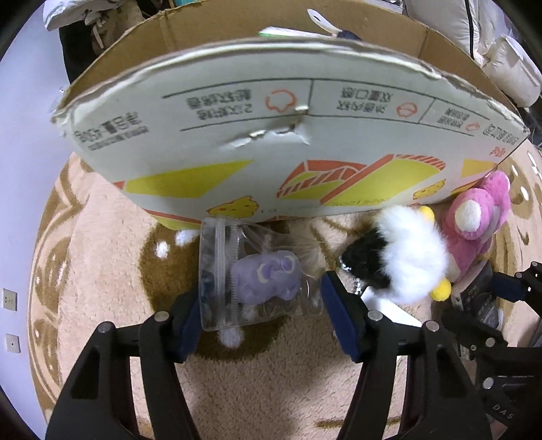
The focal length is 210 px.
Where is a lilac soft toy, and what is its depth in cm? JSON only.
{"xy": [260, 277], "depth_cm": 10.7}
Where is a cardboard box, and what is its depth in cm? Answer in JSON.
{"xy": [256, 129], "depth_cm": 5.6}
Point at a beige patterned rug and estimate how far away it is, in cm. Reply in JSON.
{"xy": [281, 378], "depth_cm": 10.3}
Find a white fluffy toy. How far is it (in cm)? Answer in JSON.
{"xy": [401, 259], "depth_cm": 8.2}
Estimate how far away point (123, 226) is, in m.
0.14
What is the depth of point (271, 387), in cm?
10.1
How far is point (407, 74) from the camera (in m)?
0.03
